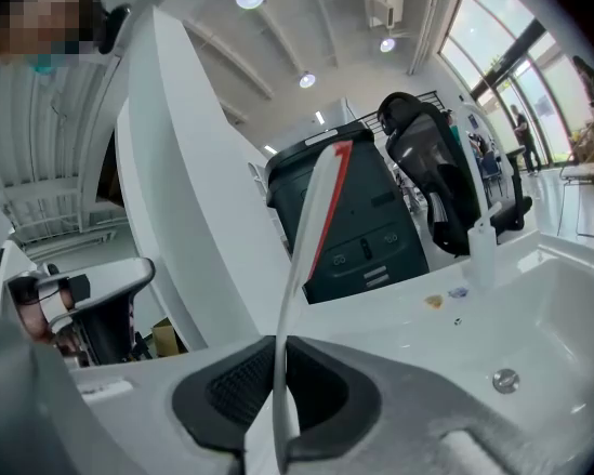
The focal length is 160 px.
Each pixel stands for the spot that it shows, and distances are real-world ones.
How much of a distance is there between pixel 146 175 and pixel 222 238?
275mm

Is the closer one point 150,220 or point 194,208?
point 194,208

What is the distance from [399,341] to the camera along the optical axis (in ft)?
0.750

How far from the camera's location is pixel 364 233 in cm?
62.0

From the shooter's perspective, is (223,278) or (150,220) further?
(150,220)

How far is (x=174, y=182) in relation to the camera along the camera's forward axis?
26.5 cm

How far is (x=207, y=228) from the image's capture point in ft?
0.843

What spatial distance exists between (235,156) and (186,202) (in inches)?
8.91

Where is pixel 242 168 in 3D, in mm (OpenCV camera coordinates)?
(-147, -196, 428)

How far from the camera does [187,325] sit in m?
0.856

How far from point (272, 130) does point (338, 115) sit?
227.3cm

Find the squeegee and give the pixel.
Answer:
[306, 236]

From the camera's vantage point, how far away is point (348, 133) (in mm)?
569

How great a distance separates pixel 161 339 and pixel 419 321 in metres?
1.563

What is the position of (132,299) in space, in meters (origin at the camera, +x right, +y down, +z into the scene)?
(-0.170, 0.060, 0.114)

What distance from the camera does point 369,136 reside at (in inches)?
24.10

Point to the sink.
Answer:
(571, 312)

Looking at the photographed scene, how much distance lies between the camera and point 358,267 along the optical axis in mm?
628

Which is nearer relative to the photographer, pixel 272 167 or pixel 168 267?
pixel 168 267
